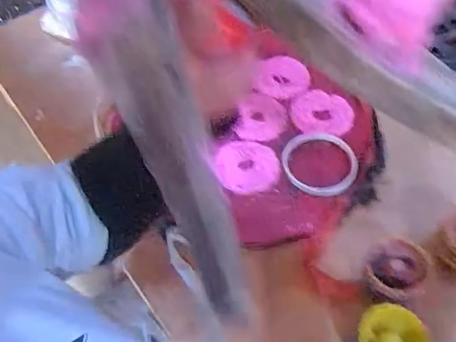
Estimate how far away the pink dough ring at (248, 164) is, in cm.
56.6
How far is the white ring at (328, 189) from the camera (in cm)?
56.4
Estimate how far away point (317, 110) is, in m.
0.605
